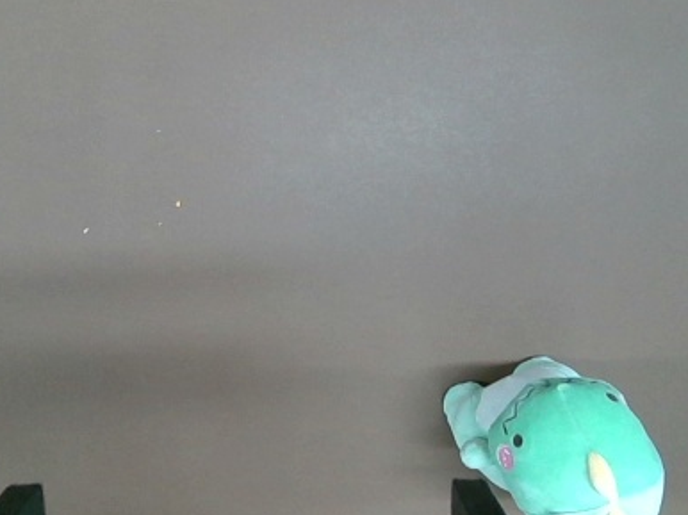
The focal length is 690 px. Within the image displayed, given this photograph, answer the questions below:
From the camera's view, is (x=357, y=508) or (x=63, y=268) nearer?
(x=63, y=268)

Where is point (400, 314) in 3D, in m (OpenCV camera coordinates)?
(0.047, 0.049, 0.598)

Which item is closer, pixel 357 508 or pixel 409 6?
pixel 409 6

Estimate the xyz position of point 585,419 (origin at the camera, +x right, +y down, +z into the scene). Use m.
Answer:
(0.150, 0.101, 0.442)

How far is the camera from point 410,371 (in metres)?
0.604

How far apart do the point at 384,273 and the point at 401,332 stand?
0.175 ft

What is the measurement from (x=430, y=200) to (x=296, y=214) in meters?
0.114

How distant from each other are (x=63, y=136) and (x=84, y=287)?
0.425 ft

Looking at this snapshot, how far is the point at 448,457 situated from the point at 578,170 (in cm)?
27.1

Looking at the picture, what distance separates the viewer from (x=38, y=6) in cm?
54.9

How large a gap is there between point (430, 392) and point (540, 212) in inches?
7.12

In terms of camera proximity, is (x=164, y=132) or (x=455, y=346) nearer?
(x=164, y=132)

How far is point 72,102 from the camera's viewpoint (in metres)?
0.559

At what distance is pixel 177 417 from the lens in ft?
1.952

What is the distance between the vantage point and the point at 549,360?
60.2 cm

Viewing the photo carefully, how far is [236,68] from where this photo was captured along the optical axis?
0.566 meters

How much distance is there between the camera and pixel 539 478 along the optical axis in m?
0.442

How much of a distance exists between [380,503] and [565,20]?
0.442m

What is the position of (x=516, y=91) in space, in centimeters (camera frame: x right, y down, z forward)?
(14.3, -13.9, 58.4)

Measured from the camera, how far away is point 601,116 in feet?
1.939

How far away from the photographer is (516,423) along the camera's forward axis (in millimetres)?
461
